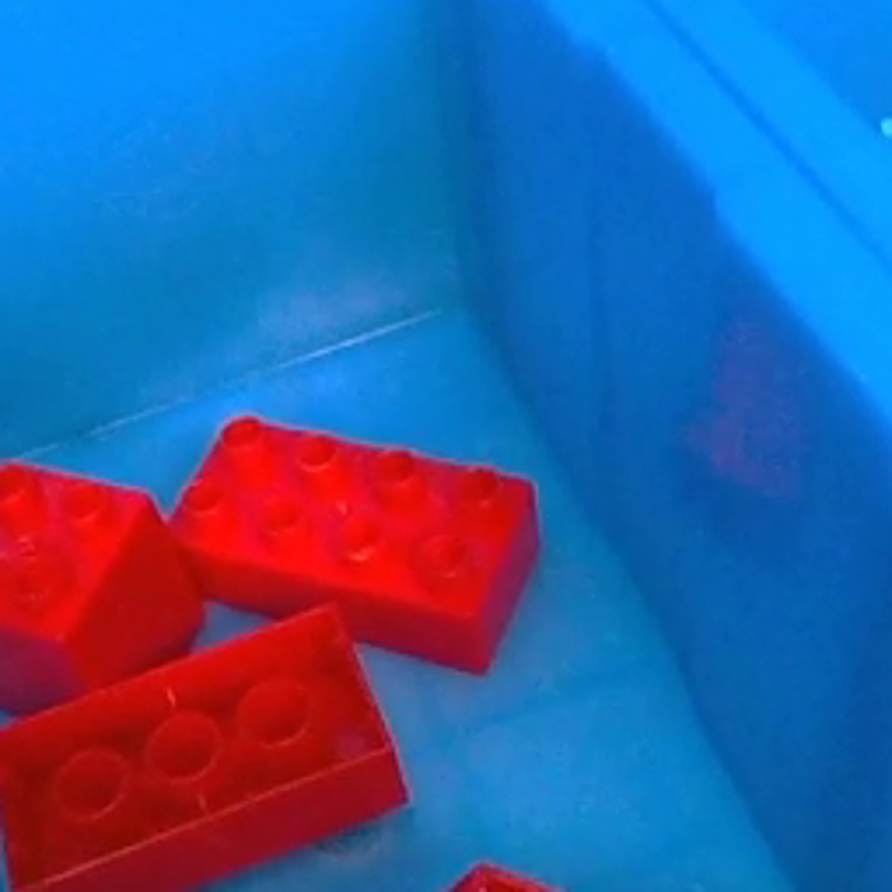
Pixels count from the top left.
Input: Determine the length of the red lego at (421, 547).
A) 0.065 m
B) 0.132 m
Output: A
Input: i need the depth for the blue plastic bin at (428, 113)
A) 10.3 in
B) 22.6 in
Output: A
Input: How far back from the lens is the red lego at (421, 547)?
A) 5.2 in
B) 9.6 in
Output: B
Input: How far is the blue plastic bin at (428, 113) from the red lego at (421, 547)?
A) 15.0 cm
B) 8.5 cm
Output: B
